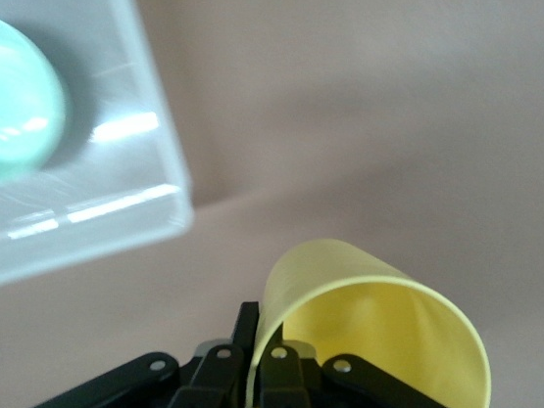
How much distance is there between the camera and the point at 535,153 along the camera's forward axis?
14.24 inches

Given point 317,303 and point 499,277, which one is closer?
point 317,303

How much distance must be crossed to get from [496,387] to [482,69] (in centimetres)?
34.5

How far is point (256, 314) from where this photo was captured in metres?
0.151

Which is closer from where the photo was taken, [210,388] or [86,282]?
[210,388]

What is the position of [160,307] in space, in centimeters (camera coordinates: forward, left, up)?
(35.7, 10.4, -9.6)

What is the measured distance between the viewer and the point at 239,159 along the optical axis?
0.335m

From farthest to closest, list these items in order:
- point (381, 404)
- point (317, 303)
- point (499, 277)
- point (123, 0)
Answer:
point (499, 277)
point (123, 0)
point (317, 303)
point (381, 404)

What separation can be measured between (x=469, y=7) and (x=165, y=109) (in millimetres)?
282

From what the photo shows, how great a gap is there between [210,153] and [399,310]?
21.4 centimetres

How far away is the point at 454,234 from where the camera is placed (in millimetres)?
372

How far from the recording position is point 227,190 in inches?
13.37

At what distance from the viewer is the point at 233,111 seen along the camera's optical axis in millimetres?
325

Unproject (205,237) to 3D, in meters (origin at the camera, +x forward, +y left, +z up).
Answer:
(0.347, 0.060, -0.030)

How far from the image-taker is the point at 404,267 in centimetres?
37.4

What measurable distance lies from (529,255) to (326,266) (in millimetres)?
356

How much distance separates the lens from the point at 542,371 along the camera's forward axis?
420 mm

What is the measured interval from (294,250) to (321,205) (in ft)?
0.533

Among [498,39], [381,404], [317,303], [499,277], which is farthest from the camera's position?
[499,277]

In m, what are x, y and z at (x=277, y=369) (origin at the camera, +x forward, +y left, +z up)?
(0.110, -0.002, -0.048)

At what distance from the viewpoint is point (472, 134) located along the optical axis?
0.351m

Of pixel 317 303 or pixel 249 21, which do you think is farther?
pixel 249 21

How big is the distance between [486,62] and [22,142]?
410 mm
